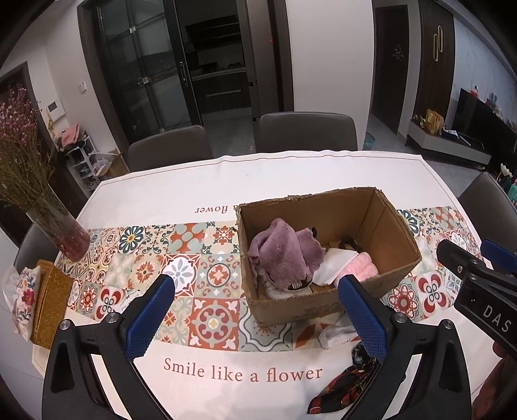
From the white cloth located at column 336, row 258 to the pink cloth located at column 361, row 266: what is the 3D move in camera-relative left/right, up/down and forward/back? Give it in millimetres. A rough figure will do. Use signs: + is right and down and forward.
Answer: [31, 7, -40]
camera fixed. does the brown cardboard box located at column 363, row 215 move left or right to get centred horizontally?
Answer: left
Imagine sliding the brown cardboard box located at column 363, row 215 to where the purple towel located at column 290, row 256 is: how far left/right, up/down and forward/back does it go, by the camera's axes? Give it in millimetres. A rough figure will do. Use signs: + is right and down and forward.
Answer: [-151, 61, -50]
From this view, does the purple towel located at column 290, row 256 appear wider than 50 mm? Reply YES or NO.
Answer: YES
